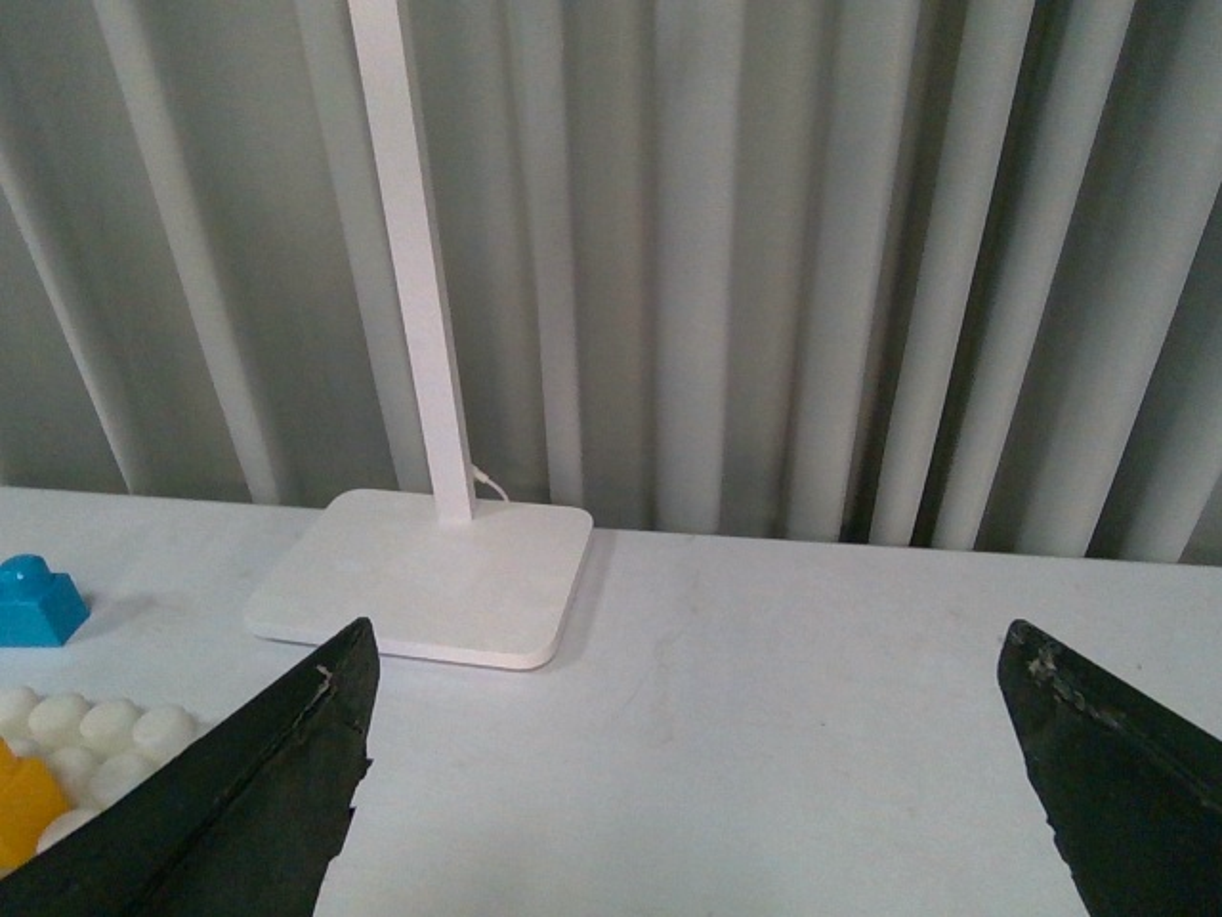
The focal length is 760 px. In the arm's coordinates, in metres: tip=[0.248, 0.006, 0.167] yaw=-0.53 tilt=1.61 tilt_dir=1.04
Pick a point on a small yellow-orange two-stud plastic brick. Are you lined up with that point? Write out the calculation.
Small yellow-orange two-stud plastic brick: at (31, 801)
Where the gripper would land if lowered vertically: below the image
Error right in the image ~ -0.266 m
Error up in the image ~ 0.142 m
Image right, in the arm's axes = (cos(yaw), sin(yaw)) = (cos(-0.53), sin(-0.53)) = (0.863, -0.506)
Image up, in the arm's axes = (-sin(yaw), cos(yaw)) = (0.506, 0.863)
Move = error right * image right + error up * image up = -0.266 * (0.863, -0.506) + 0.142 * (0.506, 0.863) = (-0.158, 0.257) m
Target = tip + move = (0.248, 0.006) + (-0.158, 0.257) = (0.090, 0.263) m
Distance to move = sqrt((-0.158)**2 + 0.257**2) = 0.302 m
Lined up (within 0.02 m)? 0.302 >= 0.02, so no
